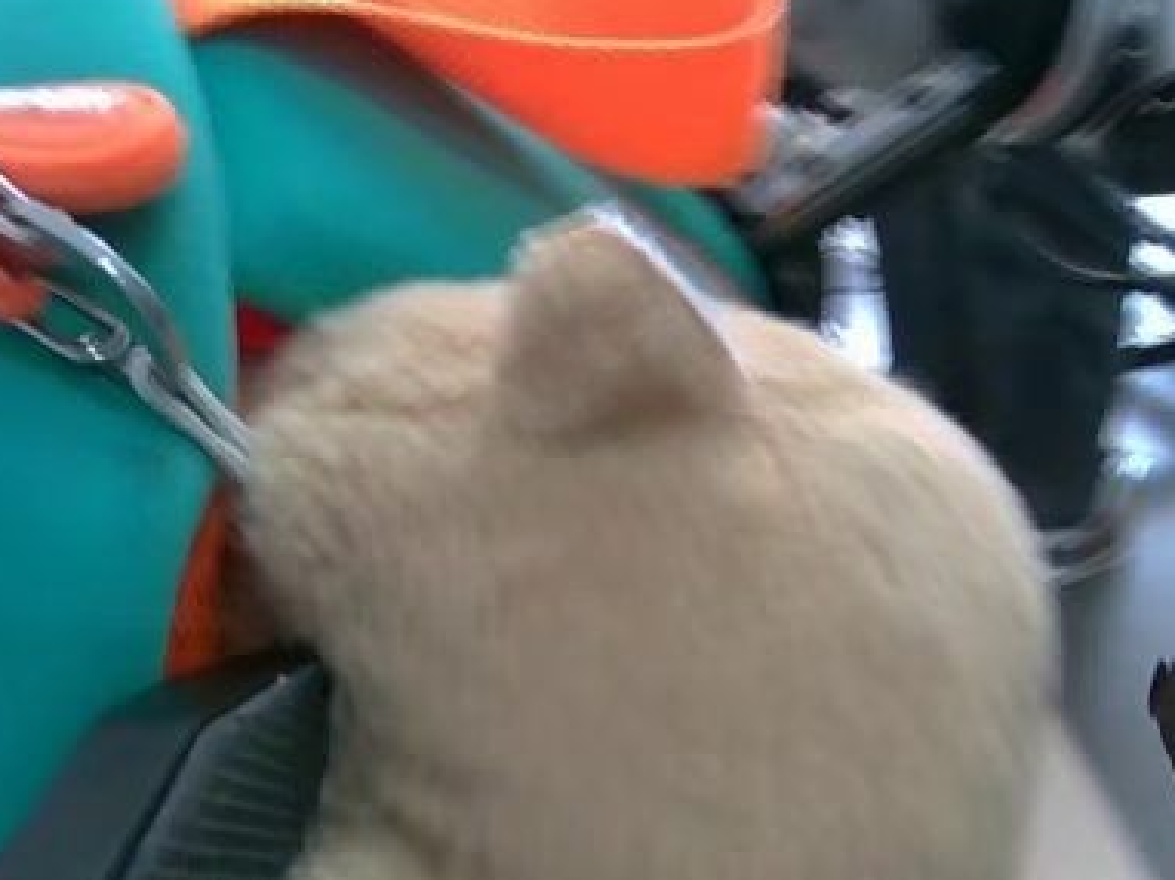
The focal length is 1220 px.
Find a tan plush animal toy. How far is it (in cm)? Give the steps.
Position in the image: (650, 792)
Edges: (328, 776), (1032, 798)
Size in the image = √((1032 - 328)² + (798 - 776)²) = 704 px
Actual size ≈ 5.5 cm
Distance from the camera = focal length × actual size / size in the image = 1220 × 5.5 / 704 = 9.5 cm
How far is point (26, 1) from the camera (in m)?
0.10
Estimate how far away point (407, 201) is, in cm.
11.5
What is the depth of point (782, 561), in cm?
9.3
